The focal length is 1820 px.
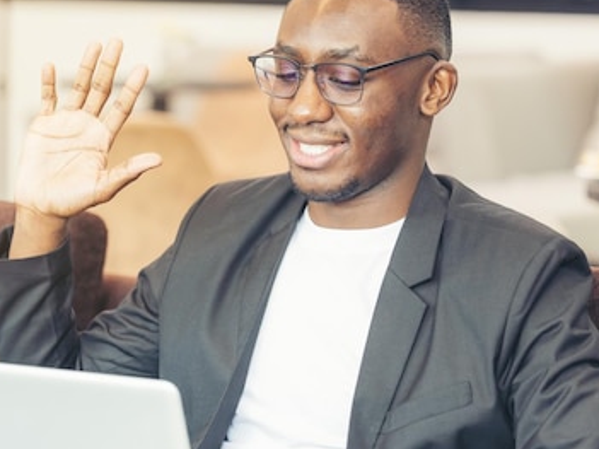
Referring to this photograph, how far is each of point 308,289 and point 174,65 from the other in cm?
558

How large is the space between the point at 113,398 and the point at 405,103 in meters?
0.61

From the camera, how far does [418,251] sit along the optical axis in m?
2.11

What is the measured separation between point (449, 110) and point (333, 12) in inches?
177

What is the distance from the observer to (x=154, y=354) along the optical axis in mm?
2312

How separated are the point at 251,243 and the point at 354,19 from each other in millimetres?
336

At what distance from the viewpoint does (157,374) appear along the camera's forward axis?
7.63 ft

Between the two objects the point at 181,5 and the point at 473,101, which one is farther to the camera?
the point at 181,5

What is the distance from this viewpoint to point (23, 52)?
8.56m

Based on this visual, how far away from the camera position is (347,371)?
2120 millimetres

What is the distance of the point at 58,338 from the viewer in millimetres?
2252

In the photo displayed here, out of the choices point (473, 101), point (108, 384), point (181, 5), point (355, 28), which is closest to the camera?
point (108, 384)

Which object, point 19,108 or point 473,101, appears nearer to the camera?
point 473,101

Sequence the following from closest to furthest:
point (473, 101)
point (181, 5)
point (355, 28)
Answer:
point (355, 28), point (473, 101), point (181, 5)

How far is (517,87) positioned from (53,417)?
17.8ft

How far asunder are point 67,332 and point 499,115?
15.6 ft

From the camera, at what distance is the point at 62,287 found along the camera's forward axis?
224 cm

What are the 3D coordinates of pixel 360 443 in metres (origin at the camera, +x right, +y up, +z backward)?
(0.07, -0.24, -2.02)

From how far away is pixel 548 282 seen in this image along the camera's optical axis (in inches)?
80.6

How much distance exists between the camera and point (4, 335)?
2.24 m

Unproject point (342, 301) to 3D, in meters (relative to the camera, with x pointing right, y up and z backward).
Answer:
(0.05, -0.09, -2.16)

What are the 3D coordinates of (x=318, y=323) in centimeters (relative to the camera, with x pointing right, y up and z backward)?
(2, -12, -216)

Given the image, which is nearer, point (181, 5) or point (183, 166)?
point (183, 166)
